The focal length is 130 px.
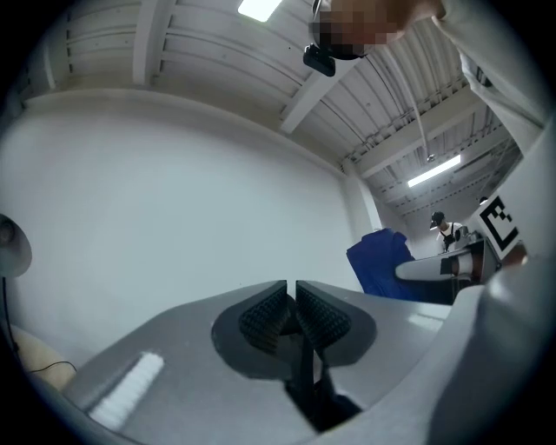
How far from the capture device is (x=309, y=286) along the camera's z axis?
0.096 metres

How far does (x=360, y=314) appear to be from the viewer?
5.4cm

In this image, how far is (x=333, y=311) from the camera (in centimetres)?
6.5

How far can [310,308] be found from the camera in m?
0.087

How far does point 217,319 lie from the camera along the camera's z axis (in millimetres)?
52

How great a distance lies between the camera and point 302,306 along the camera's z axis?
97 millimetres

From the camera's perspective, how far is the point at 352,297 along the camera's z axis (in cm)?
7.1

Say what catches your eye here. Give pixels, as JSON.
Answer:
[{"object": "cloth", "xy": [382, 269]}]

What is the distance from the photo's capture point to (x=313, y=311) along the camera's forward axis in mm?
83
